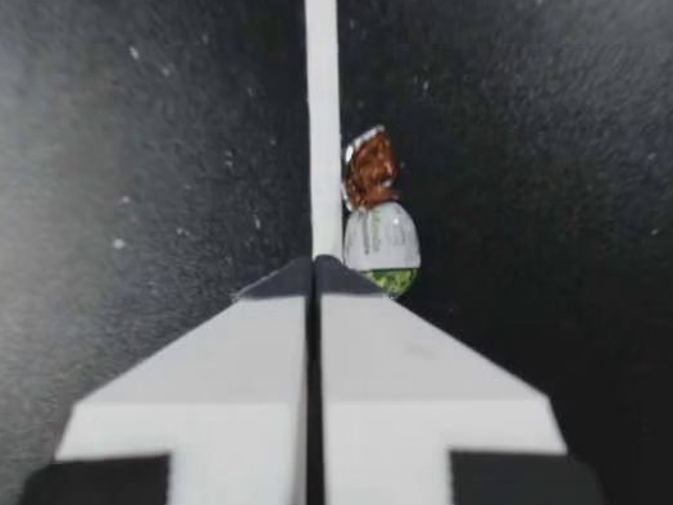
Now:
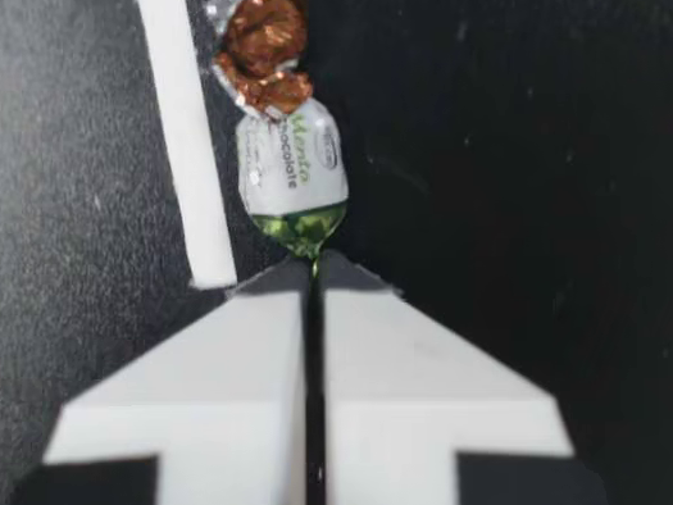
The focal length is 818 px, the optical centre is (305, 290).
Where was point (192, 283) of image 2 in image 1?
hidden
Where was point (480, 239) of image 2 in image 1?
[509, 282]
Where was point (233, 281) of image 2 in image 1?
hidden
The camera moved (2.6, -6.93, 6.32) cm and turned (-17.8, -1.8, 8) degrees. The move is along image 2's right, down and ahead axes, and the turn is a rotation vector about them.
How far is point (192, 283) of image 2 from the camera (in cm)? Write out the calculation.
In image 1: hidden, so can't triangulate
Depth ≈ 15.2 cm
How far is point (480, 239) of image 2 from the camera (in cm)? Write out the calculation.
In image 1: (509, 282)
Lens distortion: small
Without the rotation = (509, 282) rotated by (17.8, 1.8, -8) degrees = (528, -15)
Shift in y = -15 - 239 = -254 px
Pixels from centre = -15 - 290 = -305 px
Depth = (focal length * move down - pixels from centre * move ahead) / shift = (818 * (-6.93) - (-305) * 6.32) / (-254) = (-5668.74 - (-1927.6)) / (-254) = -3741.14 / (-254) = 14.7 cm
